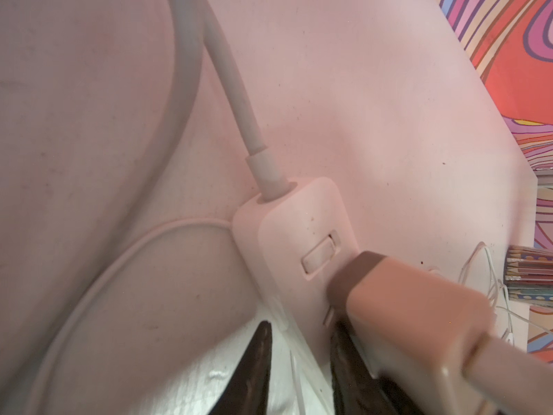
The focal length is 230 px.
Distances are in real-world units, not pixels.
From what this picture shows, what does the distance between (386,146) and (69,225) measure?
0.551ft

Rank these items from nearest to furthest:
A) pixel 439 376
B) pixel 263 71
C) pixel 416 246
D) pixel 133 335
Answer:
1. pixel 439 376
2. pixel 133 335
3. pixel 263 71
4. pixel 416 246

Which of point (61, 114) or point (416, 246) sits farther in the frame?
point (416, 246)

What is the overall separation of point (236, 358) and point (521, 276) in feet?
1.44

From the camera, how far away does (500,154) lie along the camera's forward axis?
1.000ft

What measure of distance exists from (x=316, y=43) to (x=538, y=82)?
0.39m

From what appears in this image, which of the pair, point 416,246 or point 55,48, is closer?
point 55,48

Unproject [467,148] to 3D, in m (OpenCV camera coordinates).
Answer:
(0.214, -0.062, 0.239)

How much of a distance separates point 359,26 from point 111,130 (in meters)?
0.15

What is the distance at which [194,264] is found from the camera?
92 mm

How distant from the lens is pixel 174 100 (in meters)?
0.09

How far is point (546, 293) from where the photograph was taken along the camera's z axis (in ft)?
0.96

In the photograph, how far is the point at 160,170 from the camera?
86mm

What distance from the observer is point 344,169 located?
13.5 centimetres

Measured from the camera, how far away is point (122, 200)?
0.08m

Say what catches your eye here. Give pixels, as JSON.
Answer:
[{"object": "power strip", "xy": [288, 215]}]

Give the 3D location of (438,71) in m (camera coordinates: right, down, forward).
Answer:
(0.150, -0.118, 0.198)

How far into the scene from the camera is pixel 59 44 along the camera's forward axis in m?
0.07
